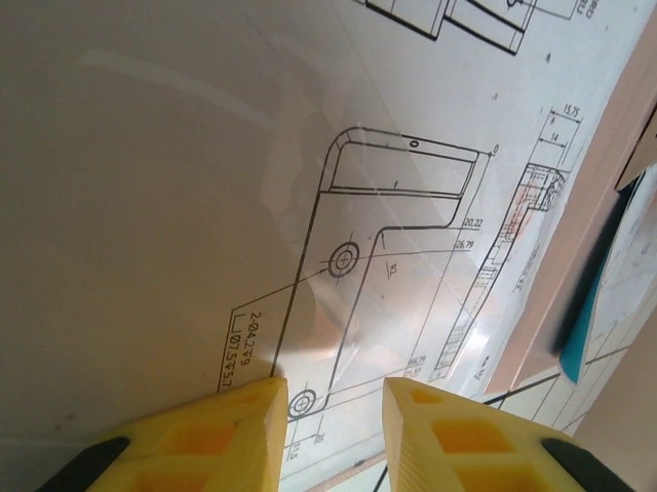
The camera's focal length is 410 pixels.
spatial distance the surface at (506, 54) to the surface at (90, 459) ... 0.106 m
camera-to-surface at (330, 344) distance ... 0.094 m
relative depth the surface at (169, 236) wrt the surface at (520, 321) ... -0.116 m
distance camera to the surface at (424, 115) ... 0.080 m
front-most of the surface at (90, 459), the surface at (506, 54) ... the surface at (90, 459)
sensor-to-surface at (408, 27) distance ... 0.067 m
